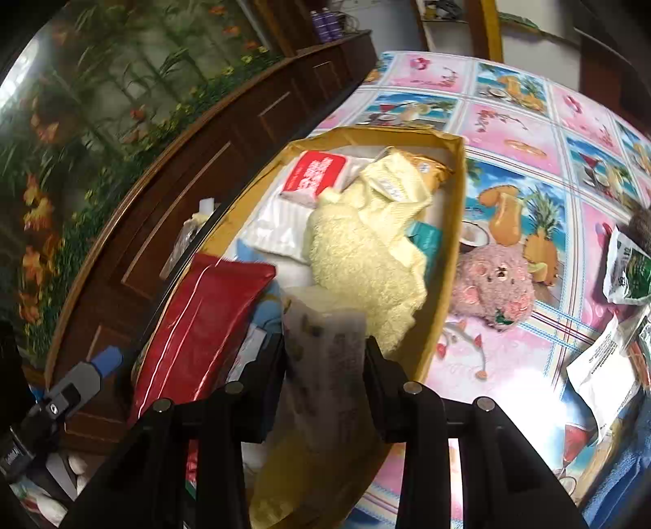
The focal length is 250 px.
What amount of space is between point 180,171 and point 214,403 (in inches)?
35.26

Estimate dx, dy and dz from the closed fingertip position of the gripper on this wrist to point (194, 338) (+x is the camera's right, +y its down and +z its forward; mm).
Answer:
(-81, 2, 9)

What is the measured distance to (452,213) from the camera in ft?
0.45

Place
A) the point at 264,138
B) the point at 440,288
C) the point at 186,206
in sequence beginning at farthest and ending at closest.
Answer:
the point at 264,138
the point at 186,206
the point at 440,288

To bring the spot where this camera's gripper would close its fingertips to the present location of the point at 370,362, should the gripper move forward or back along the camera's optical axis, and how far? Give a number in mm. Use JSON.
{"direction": "back", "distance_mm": 33}

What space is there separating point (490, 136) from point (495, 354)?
23.0cm

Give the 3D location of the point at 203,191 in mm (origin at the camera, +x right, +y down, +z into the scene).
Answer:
(-447, -316, 829)

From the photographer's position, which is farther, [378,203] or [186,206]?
[186,206]

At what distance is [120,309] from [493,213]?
101.7cm

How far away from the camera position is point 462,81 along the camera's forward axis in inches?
10.07

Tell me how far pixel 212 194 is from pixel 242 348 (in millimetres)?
886

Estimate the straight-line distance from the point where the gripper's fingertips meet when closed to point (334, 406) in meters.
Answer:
0.04

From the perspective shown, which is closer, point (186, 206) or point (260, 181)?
point (260, 181)

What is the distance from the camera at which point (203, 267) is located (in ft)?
0.56

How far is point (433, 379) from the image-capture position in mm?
127

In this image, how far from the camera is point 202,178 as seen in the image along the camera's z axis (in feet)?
2.64

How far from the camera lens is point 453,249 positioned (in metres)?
0.11

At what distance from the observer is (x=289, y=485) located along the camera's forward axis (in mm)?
113

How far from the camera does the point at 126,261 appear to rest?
0.66 m

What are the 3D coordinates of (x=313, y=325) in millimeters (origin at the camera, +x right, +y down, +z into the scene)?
(-3, 19, 93)

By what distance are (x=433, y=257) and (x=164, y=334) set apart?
0.590ft

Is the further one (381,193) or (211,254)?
(211,254)

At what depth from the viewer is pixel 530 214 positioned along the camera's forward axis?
0.15 metres

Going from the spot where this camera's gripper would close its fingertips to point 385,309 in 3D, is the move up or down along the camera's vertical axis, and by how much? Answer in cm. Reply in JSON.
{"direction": "up", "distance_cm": 2.1}

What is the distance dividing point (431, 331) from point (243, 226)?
7.51 inches

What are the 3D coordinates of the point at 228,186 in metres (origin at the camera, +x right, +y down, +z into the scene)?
(-0.379, -0.356, 0.911)

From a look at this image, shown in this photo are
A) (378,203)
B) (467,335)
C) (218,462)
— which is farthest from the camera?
(378,203)
